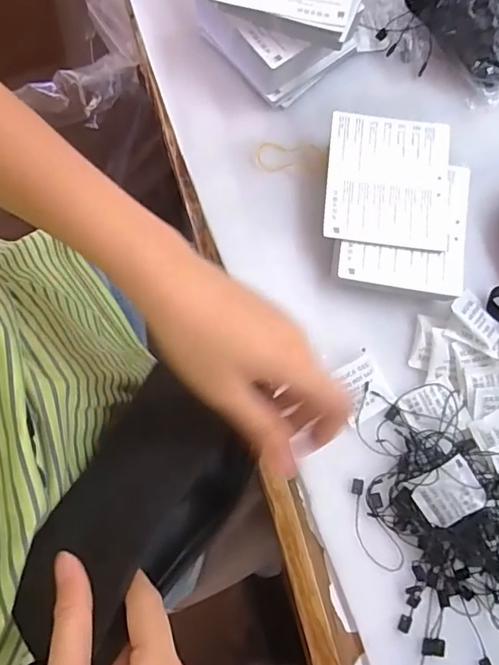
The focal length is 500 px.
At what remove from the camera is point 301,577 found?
36.0cm

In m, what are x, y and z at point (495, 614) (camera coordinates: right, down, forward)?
(0.163, 0.187, 0.357)

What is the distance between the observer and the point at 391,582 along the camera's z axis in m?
0.36

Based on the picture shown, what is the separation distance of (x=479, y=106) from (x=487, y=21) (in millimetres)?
63

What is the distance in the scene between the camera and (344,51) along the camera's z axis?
0.40 metres

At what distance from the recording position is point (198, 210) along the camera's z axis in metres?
0.39

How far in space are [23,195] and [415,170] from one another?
276mm

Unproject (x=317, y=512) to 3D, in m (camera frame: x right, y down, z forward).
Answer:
(0.046, 0.125, 0.362)

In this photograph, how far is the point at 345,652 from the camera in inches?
14.00

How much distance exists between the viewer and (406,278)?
36.6 cm

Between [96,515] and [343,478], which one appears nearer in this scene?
[96,515]

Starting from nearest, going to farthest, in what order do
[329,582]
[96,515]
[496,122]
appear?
[96,515] < [329,582] < [496,122]

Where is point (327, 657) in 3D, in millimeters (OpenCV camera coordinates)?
(51, 218, 355)

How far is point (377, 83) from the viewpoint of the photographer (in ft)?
1.38

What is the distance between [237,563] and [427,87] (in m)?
0.46

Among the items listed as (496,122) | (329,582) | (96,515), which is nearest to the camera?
(96,515)

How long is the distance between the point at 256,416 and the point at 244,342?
4.1cm

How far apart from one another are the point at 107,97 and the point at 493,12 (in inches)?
16.04

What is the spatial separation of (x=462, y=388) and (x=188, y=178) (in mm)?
261

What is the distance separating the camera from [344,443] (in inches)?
14.49

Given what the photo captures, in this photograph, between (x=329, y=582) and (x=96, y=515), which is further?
(x=329, y=582)

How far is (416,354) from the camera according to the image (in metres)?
0.38
